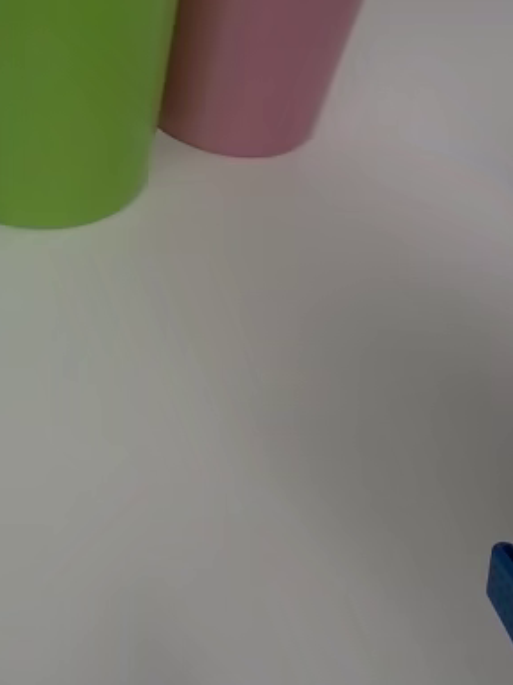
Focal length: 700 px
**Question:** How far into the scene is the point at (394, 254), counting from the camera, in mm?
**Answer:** 469 mm.

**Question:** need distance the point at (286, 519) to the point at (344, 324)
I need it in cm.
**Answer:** 13.6 cm.

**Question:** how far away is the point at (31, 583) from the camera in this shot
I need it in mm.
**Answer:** 287 mm.

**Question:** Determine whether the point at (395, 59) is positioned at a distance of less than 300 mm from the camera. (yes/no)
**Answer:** No.

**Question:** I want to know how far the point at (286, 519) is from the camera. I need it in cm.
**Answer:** 32.8 cm.

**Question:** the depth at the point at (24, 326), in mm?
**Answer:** 370 mm.

